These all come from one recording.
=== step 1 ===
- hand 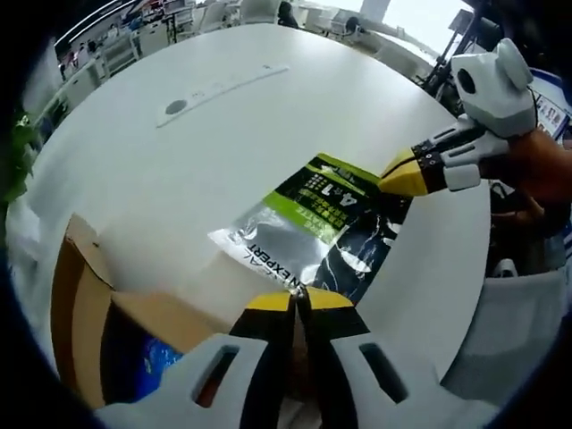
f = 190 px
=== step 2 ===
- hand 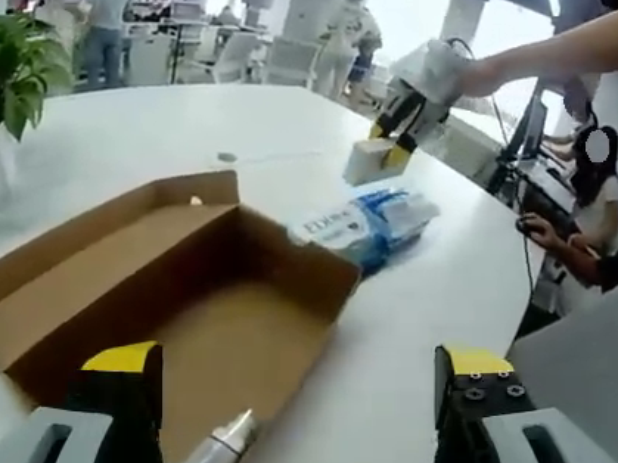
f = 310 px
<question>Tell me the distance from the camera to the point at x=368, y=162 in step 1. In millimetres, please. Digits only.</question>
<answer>237</answer>
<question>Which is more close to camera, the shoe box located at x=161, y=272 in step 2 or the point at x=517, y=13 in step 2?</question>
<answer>shoe box located at x=161, y=272 in step 2</answer>
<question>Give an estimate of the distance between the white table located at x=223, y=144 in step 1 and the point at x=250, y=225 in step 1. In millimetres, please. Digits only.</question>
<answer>132</answer>
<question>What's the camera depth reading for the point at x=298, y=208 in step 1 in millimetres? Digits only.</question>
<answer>161</answer>
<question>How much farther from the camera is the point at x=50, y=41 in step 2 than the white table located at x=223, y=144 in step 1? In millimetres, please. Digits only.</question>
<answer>87</answer>
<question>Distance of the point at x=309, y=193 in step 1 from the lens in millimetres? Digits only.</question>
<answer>170</answer>
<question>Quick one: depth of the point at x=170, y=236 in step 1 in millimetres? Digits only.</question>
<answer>159</answer>
